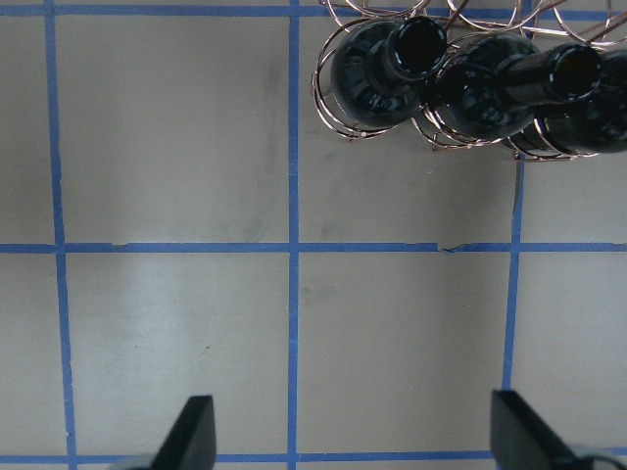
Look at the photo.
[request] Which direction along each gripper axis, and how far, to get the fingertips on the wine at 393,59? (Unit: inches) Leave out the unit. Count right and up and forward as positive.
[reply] [+1.0, +5.4, +2.7]
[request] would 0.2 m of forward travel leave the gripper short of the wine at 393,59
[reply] no
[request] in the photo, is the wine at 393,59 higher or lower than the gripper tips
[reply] higher
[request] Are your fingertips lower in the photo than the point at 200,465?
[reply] no
